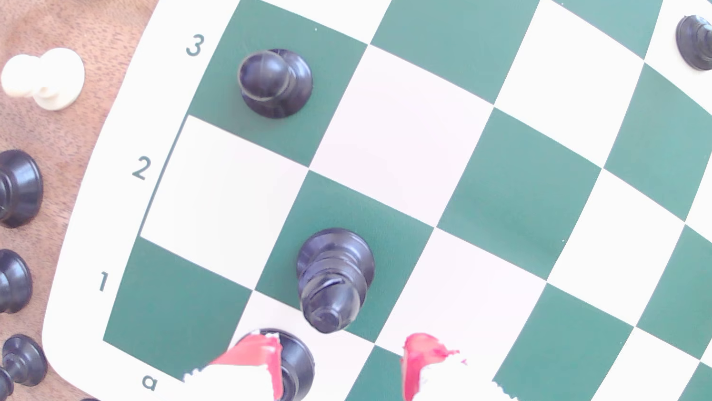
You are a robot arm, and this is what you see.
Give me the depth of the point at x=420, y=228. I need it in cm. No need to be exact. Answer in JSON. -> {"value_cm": 16}
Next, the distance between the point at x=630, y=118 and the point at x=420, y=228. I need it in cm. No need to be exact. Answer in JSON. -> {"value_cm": 7}
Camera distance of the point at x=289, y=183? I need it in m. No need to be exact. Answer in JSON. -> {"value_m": 0.15}
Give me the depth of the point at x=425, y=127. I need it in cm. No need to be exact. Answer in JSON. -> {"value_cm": 15}
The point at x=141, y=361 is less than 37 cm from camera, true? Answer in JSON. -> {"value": true}
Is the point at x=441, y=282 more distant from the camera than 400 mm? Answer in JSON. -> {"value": false}
